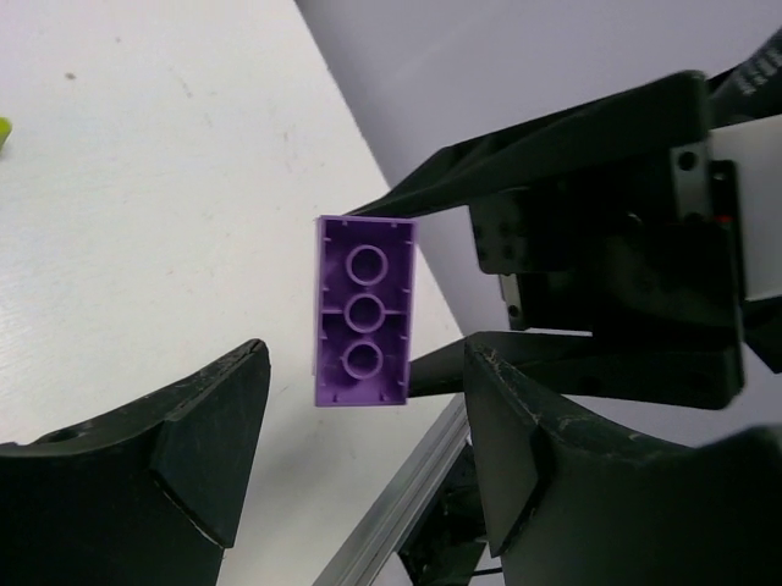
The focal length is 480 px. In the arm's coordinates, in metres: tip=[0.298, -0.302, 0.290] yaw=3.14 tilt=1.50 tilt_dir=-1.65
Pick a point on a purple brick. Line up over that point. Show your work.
Purple brick: pixel (368, 253)
Spot straight below the gripper: (324, 367)
Gap right in the image ≈ -0.006 m (measured in the arm's xy plane; from this camera angle, the point appears right of the landing spot)
Gap up in the image ≈ 0.032 m
Image right, in the arm's axes = (cos(yaw), sin(yaw)) = (cos(3.14), sin(3.14)) = (-1.000, 0.002)
Image up, in the arm's axes = (-sin(yaw), cos(yaw)) = (-0.002, -1.000)
Move = gap right · image right + gap up · image up = -0.006 · (-1.000, 0.002) + 0.032 · (-0.002, -1.000) = (0.006, -0.032) m
New position = tip + move = (0.298, -0.302) + (0.006, -0.032) = (0.304, -0.334) m
Distance to move = √(0.006² + (-0.032)²) = 0.033 m
Already lined up (within 0.02 m)? 0.033 ≥ 0.02, so no
